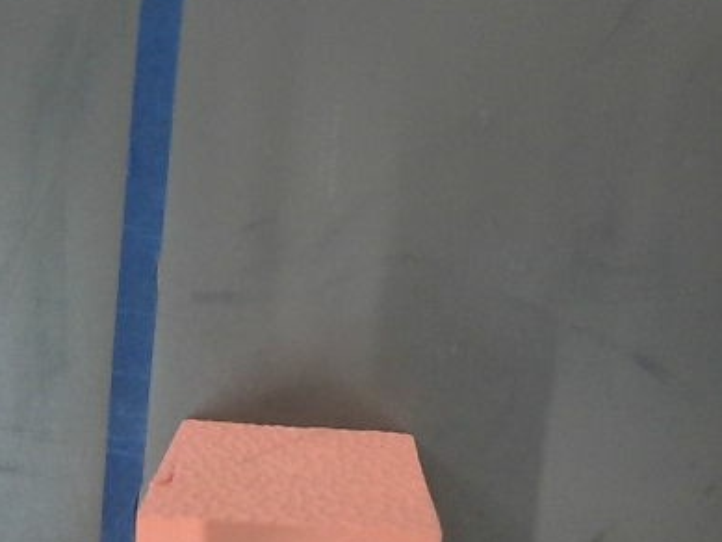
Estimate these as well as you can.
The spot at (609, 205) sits 0.21 m from the camera.
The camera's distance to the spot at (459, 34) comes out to 0.21 m.
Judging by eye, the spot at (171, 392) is 0.22 m from the camera.
